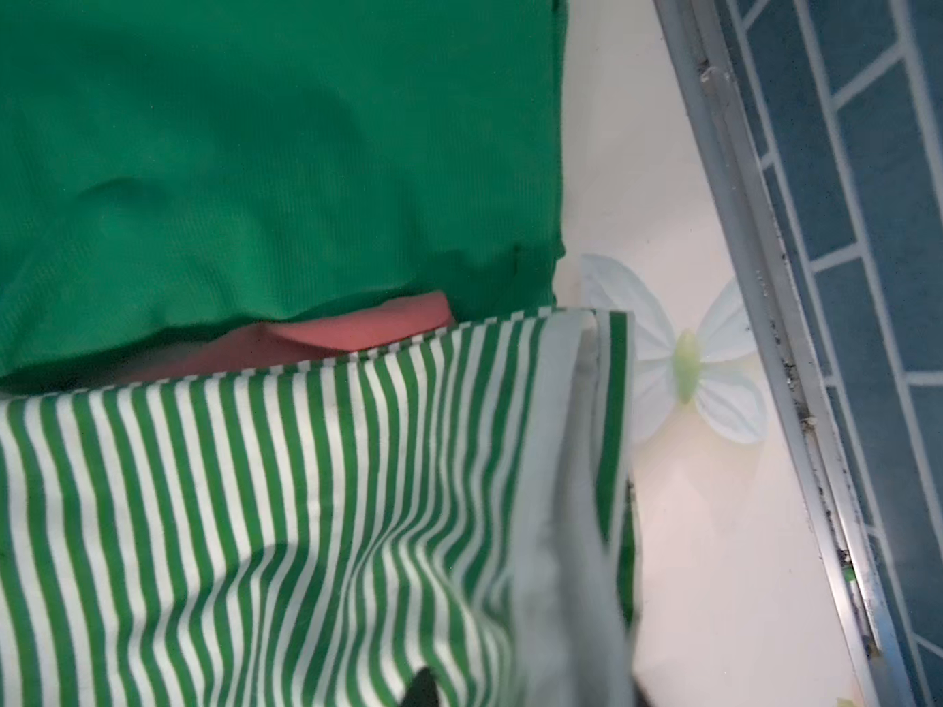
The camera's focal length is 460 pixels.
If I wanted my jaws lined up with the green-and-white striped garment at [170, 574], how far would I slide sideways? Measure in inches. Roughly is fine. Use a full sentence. The sideways correction needed to align the end effector with the green-and-white striped garment at [170, 574] is 5 in left.
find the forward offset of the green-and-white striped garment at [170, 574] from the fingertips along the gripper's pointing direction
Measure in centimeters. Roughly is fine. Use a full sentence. The approach depth from the fingertips to the green-and-white striped garment at [170, 574] is about 6 cm.
